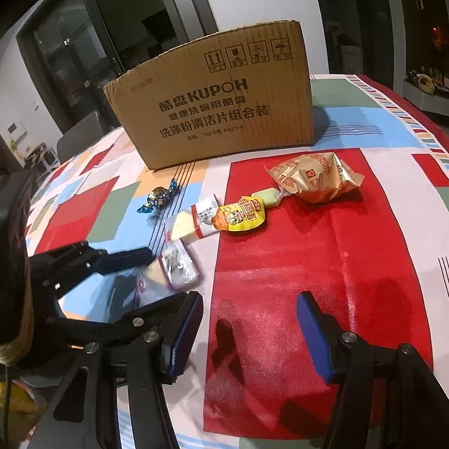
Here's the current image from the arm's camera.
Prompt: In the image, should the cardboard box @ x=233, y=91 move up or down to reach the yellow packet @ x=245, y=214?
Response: down

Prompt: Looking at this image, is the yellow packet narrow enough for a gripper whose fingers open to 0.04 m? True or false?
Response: True

